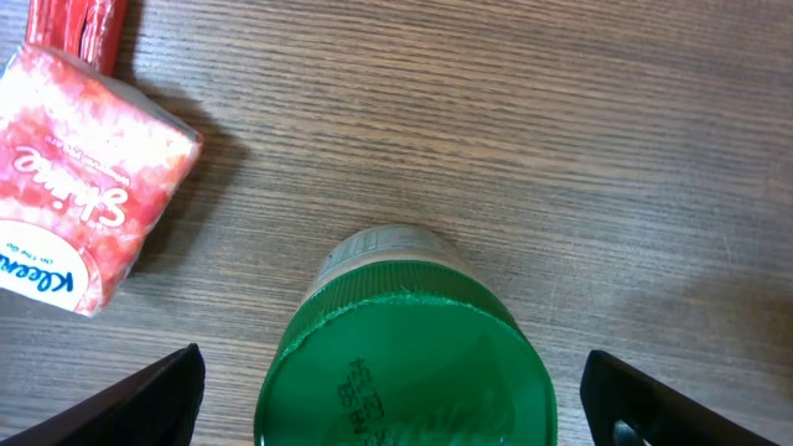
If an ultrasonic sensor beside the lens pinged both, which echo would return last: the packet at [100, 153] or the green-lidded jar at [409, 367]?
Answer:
the packet
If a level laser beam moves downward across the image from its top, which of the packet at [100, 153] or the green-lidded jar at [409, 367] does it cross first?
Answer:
the packet
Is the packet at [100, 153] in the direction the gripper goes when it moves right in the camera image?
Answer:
no
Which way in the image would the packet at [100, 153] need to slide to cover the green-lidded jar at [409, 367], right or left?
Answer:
right
